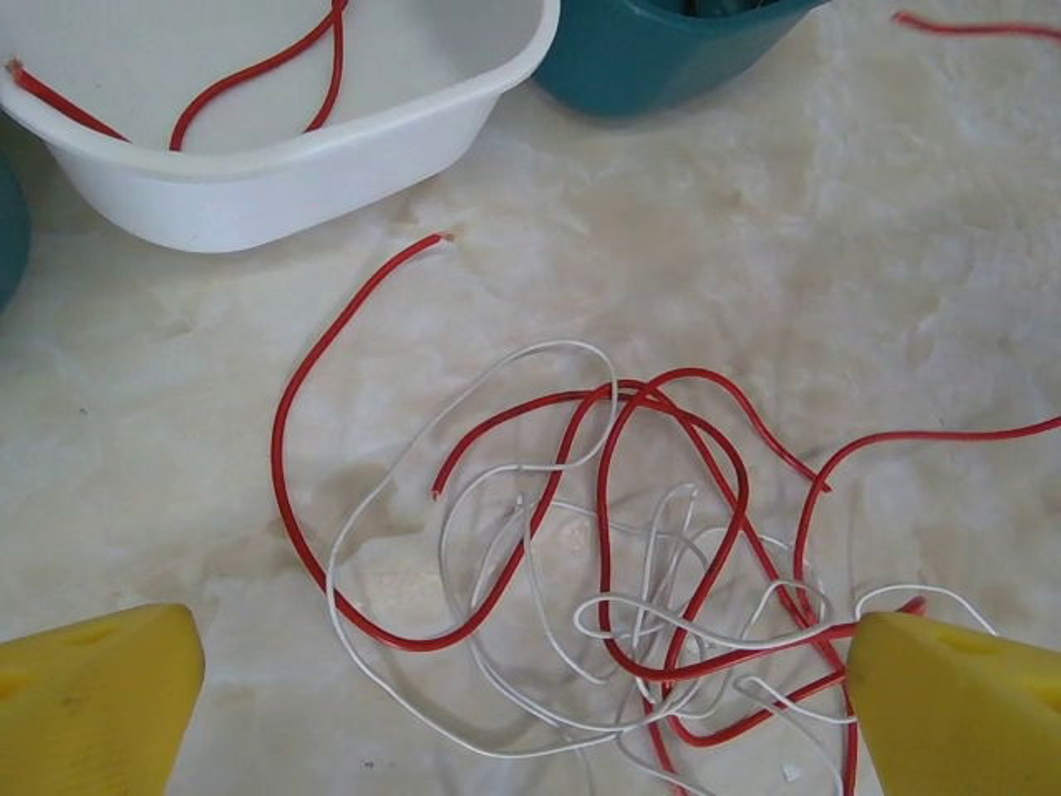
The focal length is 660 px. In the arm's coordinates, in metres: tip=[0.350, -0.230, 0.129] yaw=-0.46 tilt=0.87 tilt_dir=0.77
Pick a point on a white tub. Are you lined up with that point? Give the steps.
White tub: at (433, 65)
Going straight down, the gripper lands at: (391, 640)
Gap right in the image: about 0.001 m
Gap up in the image: about 0.210 m
Image right, in the arm's axes = (cos(yaw), sin(yaw)) = (cos(-0.46), sin(-0.46)) = (0.896, -0.444)
Image up, in the arm's axes = (-sin(yaw), cos(yaw)) = (0.444, 0.896)
Move = gap right * image right + gap up * image up = 0.001 * (0.896, -0.444) + 0.210 * (0.444, 0.896) = (0.094, 0.188) m
Target = tip + move = (0.350, -0.230) + (0.094, 0.188) = (0.444, -0.042) m
Distance to move = sqrt(0.094^2 + 0.188^2) = 0.210 m
Lined up (within 0.02 m)? 0.210 >= 0.02, so no
